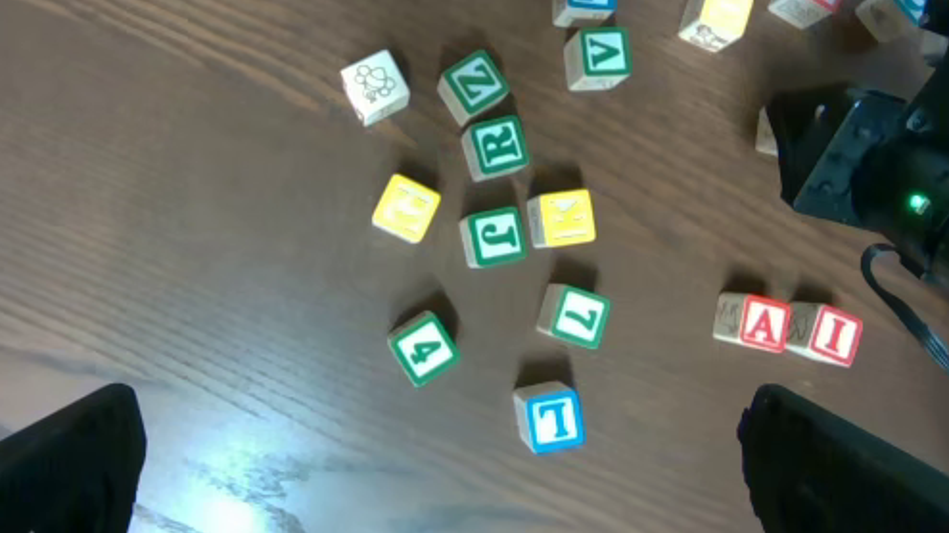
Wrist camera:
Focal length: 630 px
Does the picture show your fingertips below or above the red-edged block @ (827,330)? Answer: Below.
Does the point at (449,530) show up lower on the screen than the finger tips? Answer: Yes.
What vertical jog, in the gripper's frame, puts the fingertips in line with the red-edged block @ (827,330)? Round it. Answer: 0.16 metres down.
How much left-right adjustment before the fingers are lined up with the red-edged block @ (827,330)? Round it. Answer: 0.23 metres right.
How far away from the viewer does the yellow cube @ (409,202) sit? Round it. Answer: 0.35 metres.
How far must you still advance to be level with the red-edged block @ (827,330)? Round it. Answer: 0.23 metres.
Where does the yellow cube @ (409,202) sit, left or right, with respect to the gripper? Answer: Left.
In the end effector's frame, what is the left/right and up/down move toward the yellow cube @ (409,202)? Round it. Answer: 0.02 metres left and 0.08 metres down.
